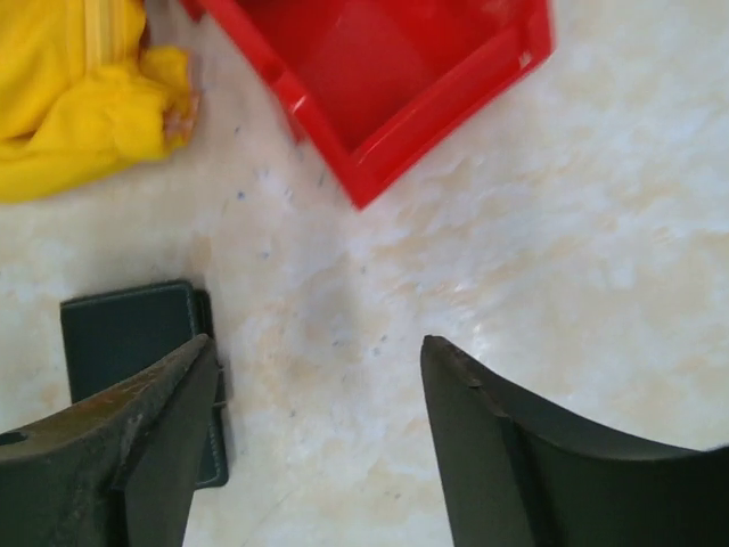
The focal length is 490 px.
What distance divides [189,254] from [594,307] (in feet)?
0.70

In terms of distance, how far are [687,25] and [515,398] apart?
270 millimetres

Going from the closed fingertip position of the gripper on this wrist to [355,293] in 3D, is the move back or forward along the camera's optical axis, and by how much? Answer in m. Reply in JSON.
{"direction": "forward", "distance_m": 0.111}

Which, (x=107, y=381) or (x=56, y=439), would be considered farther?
(x=107, y=381)

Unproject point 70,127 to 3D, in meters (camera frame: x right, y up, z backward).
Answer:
(-0.130, 0.064, -0.208)

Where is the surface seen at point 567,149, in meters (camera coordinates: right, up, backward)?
(0.106, 0.065, -0.264)

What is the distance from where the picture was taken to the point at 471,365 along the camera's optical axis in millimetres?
118

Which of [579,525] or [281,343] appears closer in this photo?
[579,525]

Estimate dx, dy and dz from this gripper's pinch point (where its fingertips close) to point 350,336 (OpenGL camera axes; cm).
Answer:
(0.6, -1.2, -11.0)

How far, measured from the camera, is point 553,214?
0.26m

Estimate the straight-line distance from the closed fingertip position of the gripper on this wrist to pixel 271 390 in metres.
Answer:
0.12

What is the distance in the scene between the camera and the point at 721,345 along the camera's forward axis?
0.858 ft

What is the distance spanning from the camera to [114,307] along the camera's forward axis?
23.9 cm

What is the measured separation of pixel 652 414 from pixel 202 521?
0.24 metres

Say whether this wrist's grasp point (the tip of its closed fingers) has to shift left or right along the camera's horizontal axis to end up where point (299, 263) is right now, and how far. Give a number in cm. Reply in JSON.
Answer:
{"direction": "left", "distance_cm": 2.2}

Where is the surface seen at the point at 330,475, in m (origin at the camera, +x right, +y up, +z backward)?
(-0.018, -0.106, -0.256)

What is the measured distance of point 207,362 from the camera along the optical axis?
0.434 feet

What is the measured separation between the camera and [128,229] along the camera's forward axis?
25.8 centimetres

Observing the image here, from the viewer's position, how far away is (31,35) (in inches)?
8.02

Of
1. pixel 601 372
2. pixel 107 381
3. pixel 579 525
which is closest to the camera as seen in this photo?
pixel 579 525

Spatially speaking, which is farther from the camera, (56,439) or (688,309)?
(688,309)

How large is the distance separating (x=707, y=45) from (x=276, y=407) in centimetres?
29.6

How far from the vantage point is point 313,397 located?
0.843ft

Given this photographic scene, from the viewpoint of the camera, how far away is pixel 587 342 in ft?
0.85

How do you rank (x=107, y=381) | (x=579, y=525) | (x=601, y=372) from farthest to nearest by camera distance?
(x=601, y=372)
(x=107, y=381)
(x=579, y=525)

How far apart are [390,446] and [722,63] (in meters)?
0.27

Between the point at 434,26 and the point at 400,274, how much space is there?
13.3 cm
